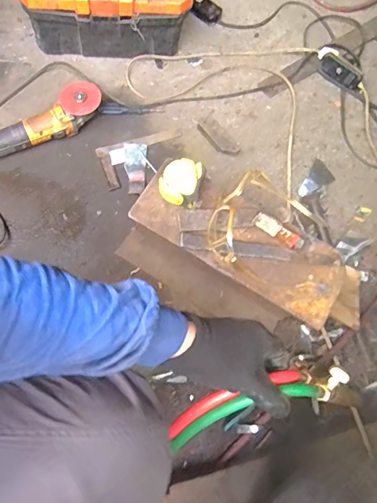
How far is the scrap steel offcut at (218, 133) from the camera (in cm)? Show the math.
Edge pixels: (201, 118), (235, 156)
Actual size ≈ 11.9 cm
Size in the image = √((235 - 201)² + (156 - 118)²) = 51 px
Focal length ≈ 400 px
Distance = focal length × actual size / size in the image = 400 × 11.9 / 51 = 93.3 cm
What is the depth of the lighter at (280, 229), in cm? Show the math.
Edge pixels: (255, 216), (301, 246)
Actual size ≈ 8.1 cm
Size in the image = √((301 - 255)² + (246 - 216)²) = 55 px
Distance = focal length × actual size / size in the image = 400 × 8.1 / 55 = 58.9 cm
